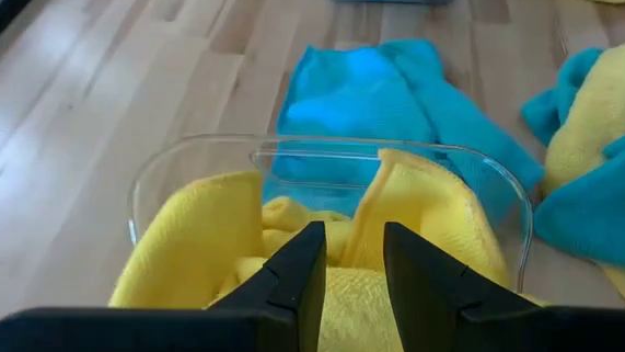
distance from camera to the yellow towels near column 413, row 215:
16.3 cm
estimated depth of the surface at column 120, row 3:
41.3 cm
